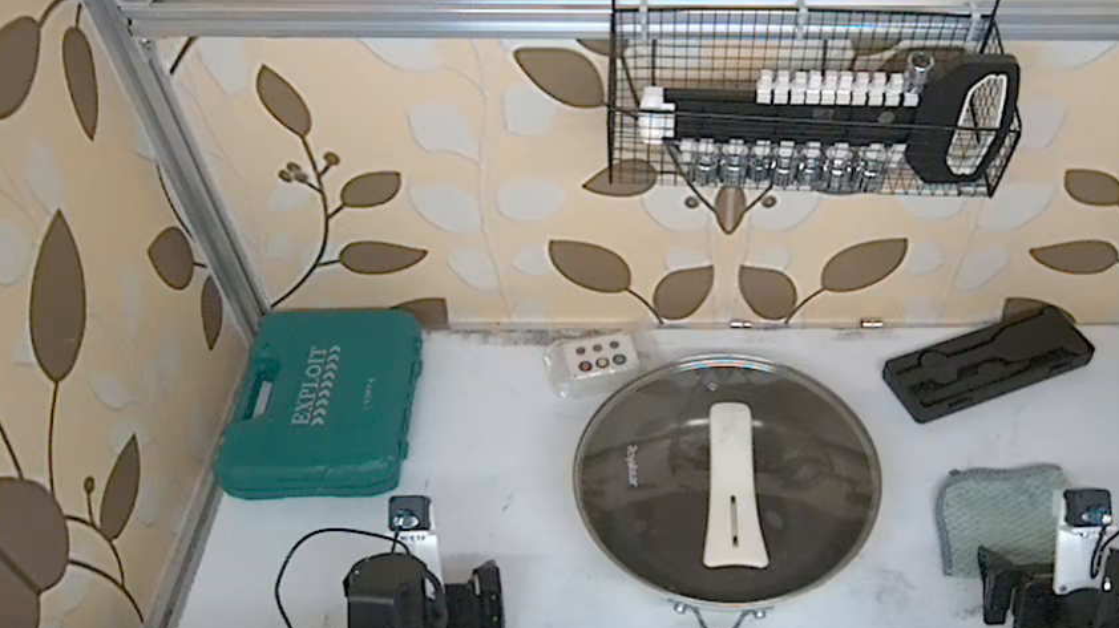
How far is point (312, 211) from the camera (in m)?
1.13
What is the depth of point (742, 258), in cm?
118.8
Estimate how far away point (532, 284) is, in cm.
121.1
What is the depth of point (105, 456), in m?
0.96
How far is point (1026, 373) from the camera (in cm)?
116.6
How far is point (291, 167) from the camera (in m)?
1.09
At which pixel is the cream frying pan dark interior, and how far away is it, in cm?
(719, 599), 88.0 cm
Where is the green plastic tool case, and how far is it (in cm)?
(332, 397), 109.2 cm
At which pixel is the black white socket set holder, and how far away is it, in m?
(790, 132), 0.869 m
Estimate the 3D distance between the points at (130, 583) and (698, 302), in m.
0.71
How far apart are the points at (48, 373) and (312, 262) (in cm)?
38.6
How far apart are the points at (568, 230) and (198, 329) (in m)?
0.45
